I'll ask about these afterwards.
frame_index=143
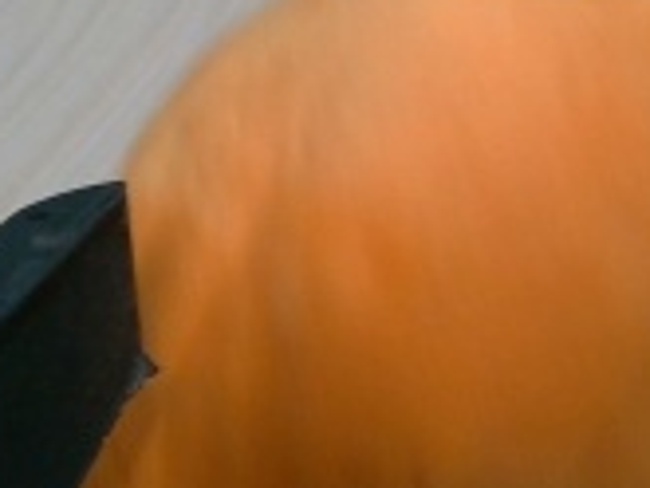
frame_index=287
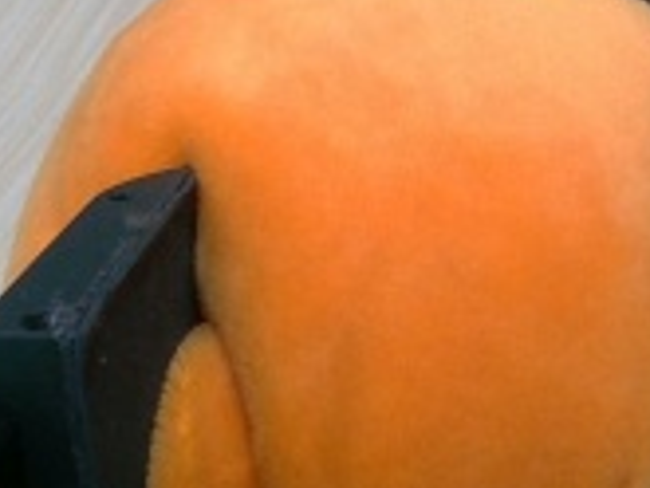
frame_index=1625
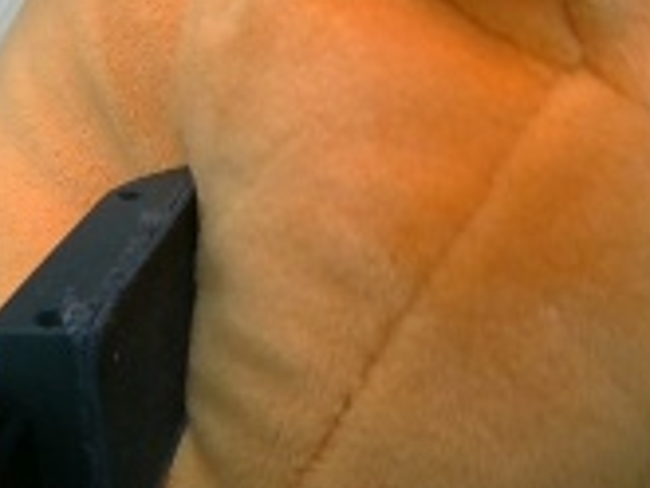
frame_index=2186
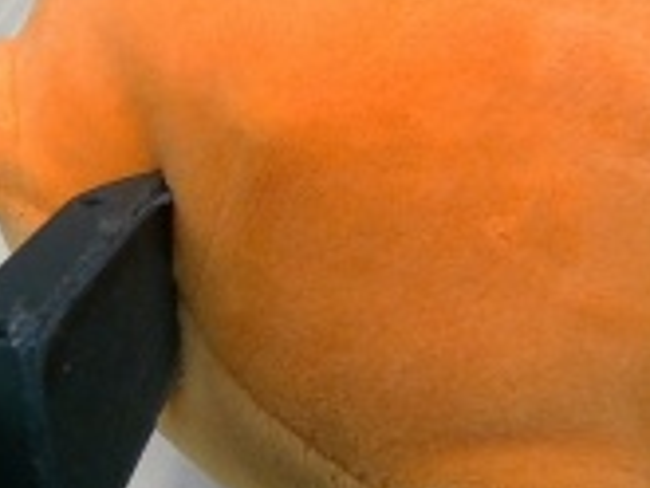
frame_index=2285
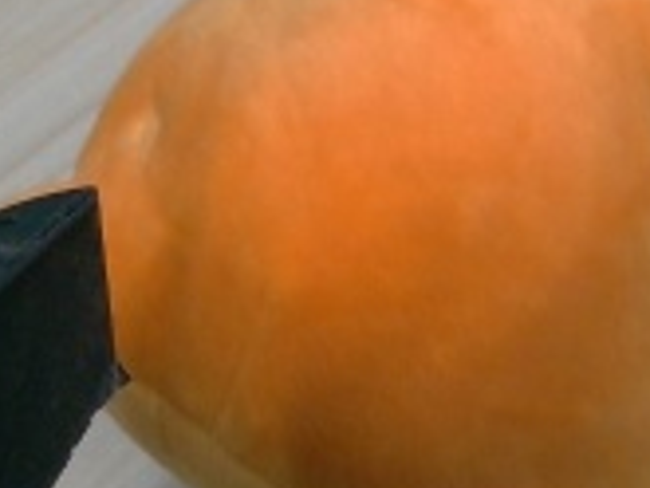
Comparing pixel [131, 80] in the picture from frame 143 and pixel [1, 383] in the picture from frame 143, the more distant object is pixel [131, 80] in the picture from frame 143.
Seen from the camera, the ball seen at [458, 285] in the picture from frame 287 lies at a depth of 78 mm.
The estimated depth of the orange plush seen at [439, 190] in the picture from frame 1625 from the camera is 70 mm.
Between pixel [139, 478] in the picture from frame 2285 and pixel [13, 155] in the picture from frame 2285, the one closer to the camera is pixel [139, 478] in the picture from frame 2285.
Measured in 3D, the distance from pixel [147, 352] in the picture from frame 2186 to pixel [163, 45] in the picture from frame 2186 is 30 mm.
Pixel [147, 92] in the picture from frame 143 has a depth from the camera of 286 mm.
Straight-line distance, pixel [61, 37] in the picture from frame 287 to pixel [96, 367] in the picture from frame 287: 255 mm.
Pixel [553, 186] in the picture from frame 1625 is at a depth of 69 mm.
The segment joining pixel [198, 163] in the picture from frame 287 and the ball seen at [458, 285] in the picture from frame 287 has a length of 31 mm.
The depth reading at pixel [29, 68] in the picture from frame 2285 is 295 mm.
